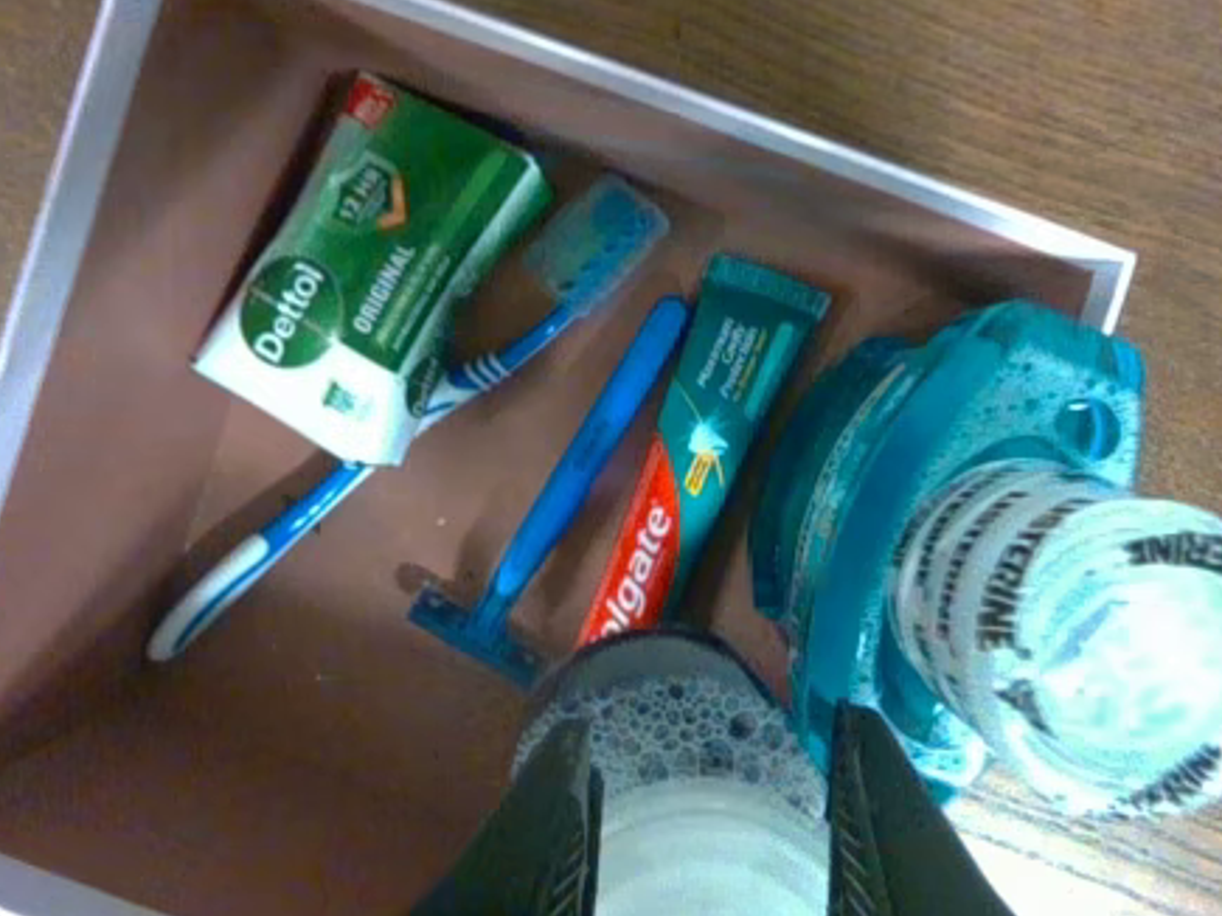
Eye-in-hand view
- Would the mouthwash bottle @ (1046, 611) need a longer hook than the green packet @ (419, 200) to pull it in to the camera?
- no
- False or true: from the camera, it is false that the green packet @ (419, 200) is right of the mouthwash bottle @ (1046, 611)?
- true
- Which vertical rule-of-thirds line is the container @ (245, 793) nearer to: right or left?
- left
- If the robot clears objects from right to left in the image, which does it pick first, the mouthwash bottle @ (1046, 611) or the green packet @ (419, 200)?
- the mouthwash bottle
- If you set aside whichever of the green packet @ (419, 200) and the mouthwash bottle @ (1046, 611) is farther from the camera, is the green packet @ (419, 200) what remains?
- no
